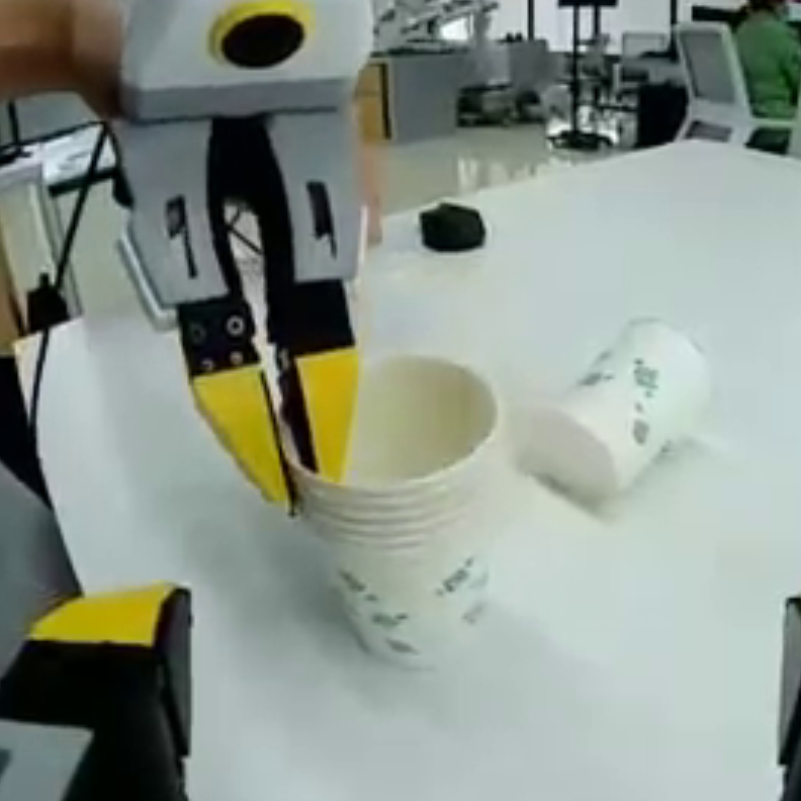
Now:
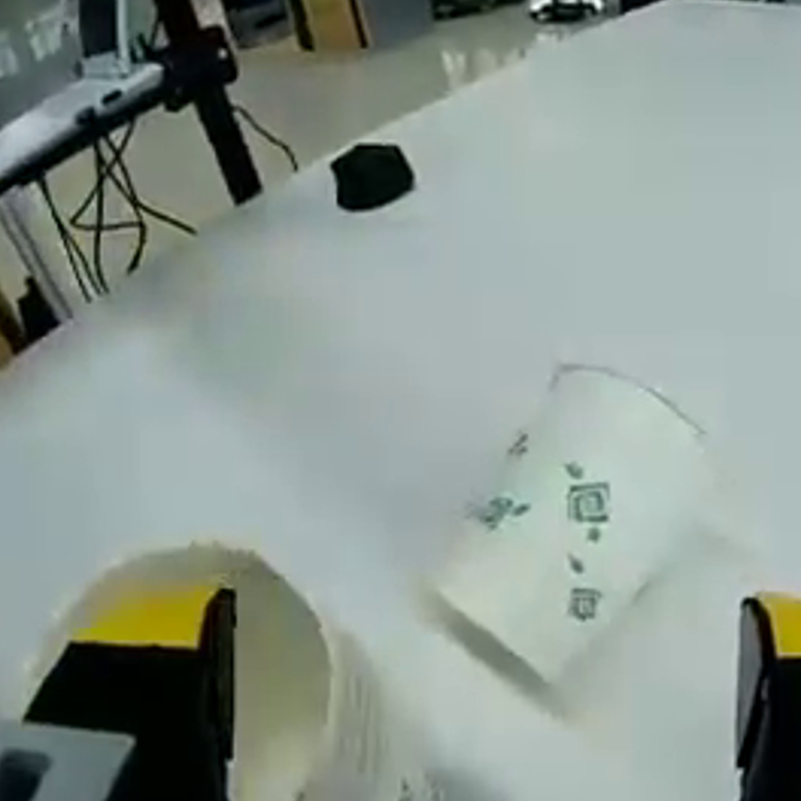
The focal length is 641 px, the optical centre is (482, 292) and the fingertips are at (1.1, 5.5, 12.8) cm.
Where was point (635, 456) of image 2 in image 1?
[673, 362]
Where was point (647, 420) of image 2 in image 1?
[682, 350]
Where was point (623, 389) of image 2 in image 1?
[668, 331]
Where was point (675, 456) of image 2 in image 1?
[694, 370]
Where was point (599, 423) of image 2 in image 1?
[656, 344]
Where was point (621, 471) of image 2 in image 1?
[665, 367]
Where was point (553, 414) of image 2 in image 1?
[629, 337]
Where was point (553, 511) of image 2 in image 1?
[625, 379]
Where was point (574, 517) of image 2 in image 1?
[638, 383]
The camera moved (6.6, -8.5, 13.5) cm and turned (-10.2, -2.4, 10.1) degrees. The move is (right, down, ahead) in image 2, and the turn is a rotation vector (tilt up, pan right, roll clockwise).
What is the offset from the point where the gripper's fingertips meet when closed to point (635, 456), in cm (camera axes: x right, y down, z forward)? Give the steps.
Match in image 1: (673, 362)
Lens distortion: small
Corrected for the turn = (673, 362) rotated by (10.2, 2.4, -10.1) degrees = (702, 211)
Shift in y = 211 - 456 = -245 px
Pixels from centre = 211 - 292 = -81 px
Depth = (focal length × move down - pixels from centre × move ahead) / shift = (641 × (-8.5) - (-81) × 13.5) / (-245) = (-5448.5 - (-1093.5)) / (-245) = -4355 / (-245) = 17.8 cm
Right of the camera ≈ 4.4 cm
Down from the camera ≈ 4.8 cm
Offset = (right, down, depth) - fingertips = (4.4, 4.8, 17.8) - (1.1, 5.5, 12.8) = (3.3, -0.7, 5.0) cm
Would closing now pinch that exact spot? no
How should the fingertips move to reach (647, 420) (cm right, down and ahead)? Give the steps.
Match in image 1: (682, 350)
Lens distortion: small
Corrected for the turn = (682, 350) rotated by (10.2, 2.4, -10.1) degrees = (710, 197)
Shift in y = 197 - 420 = -223 px
Pixels from centre = 197 - 292 = -95 px
Depth = (focal length × move down - pixels from centre × move ahead) / shift = (641 × (-8.5) - (-95) × 13.5) / (-223) = (-5448.5 - (-1282.5)) / (-223) = -4166 / (-223) = 18.7 cm
Right of the camera ≈ 5.0 cm
Down from the camera ≈ 3.9 cm
Offset = (right, down, depth) - fingertips = (5.0, 3.9, 18.7) - (1.1, 5.5, 12.8) = (3.9, -1.6, 5.9) cm
Would closing now pinch that exact spot? no
